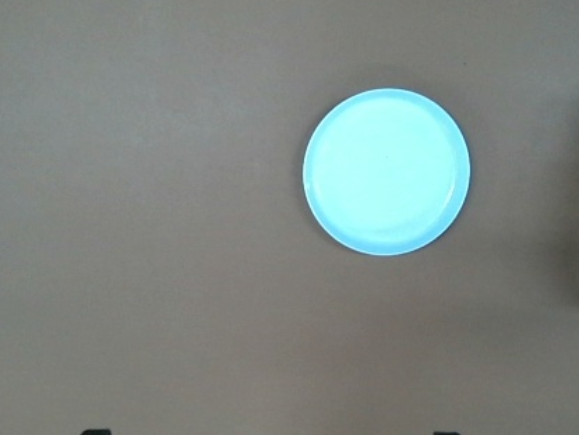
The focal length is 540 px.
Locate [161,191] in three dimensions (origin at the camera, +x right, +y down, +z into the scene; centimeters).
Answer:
(-15.2, -3.0, 64.9)

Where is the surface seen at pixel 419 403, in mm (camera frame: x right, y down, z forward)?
(160, 230, 648)

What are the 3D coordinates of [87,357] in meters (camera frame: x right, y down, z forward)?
(-0.256, 0.178, 0.680)

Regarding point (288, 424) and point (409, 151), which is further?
point (288, 424)

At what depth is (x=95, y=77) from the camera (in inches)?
25.27

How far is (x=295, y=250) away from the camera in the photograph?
2.107 ft

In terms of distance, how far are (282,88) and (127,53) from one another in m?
0.182

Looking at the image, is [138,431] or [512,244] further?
[138,431]

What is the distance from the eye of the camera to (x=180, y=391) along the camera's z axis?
0.673 meters

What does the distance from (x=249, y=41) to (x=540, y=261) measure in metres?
0.419

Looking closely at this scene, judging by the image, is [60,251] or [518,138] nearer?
[518,138]

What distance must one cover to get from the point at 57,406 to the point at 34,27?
465 mm

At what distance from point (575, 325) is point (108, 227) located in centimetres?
57.2

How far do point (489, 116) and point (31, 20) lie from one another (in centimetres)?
53.2

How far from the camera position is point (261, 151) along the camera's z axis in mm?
634

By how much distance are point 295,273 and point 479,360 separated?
24.7 centimetres

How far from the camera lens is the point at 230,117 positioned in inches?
24.93

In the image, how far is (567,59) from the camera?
23.39 inches

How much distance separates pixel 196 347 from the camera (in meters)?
0.666

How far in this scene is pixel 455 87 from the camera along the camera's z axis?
60.8cm

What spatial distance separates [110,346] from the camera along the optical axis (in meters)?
0.675
